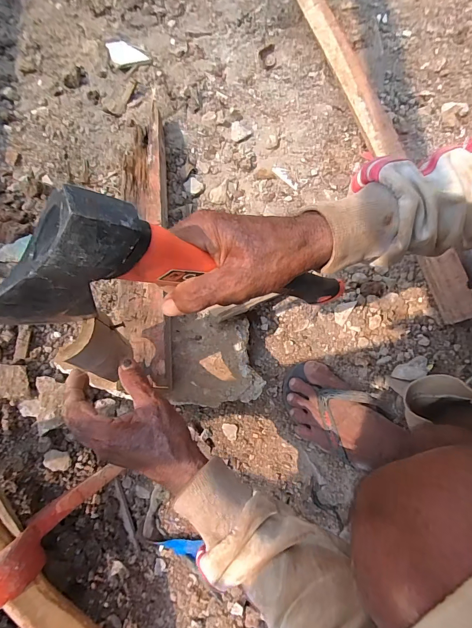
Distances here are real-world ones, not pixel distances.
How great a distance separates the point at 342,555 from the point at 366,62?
781 millimetres

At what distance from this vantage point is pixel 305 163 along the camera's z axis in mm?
609

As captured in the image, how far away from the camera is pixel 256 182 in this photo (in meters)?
0.596

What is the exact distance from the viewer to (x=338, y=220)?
0.245 metres

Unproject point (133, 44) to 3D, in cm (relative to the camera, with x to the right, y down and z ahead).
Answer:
(-20.8, -54.6, 67.8)

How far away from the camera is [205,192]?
1.998 ft

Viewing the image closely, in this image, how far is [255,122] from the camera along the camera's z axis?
0.638 metres

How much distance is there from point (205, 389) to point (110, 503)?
235 mm

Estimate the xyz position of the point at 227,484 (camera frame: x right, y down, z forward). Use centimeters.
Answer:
(-0.8, 15.8, 31.0)

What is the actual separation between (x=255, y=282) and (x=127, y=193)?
392 millimetres

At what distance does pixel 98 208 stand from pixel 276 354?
426 millimetres

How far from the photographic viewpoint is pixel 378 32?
65.1 cm

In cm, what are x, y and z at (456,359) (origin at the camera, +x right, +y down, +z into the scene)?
(35.3, 7.3, 53.5)

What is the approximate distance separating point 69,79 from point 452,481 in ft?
2.734

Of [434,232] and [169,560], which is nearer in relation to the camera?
[434,232]

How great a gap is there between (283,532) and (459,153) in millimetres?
351

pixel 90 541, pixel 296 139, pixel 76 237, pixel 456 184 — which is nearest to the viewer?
pixel 76 237

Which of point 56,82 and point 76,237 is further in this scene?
point 56,82

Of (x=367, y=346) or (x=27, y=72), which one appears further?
(x=27, y=72)

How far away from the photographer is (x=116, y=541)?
50.1cm

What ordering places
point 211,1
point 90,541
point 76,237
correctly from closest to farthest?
1. point 76,237
2. point 90,541
3. point 211,1

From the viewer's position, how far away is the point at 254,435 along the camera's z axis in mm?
533

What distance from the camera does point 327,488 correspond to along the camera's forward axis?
51.7 cm
